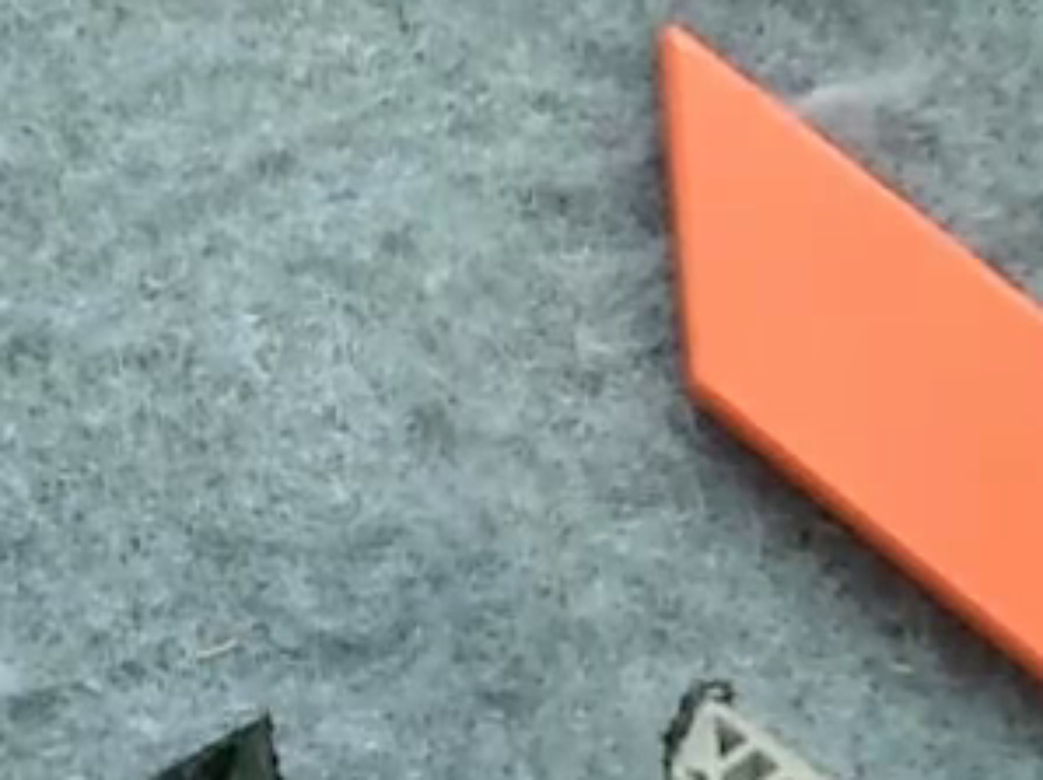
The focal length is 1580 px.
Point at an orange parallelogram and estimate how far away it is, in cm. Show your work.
Location: (859, 344)
Edges: (800, 481), (979, 261)
Apparent size = √((979 − 800)² + (481 − 261)²) = 284 px
Real size ≈ 2.5 cm
Distance = focal length × real size / apparent size = 1580 × 2.5 / 284 = 13.9 cm
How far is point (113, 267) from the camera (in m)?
0.161
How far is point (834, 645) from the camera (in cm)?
15.2
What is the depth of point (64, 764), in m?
0.160
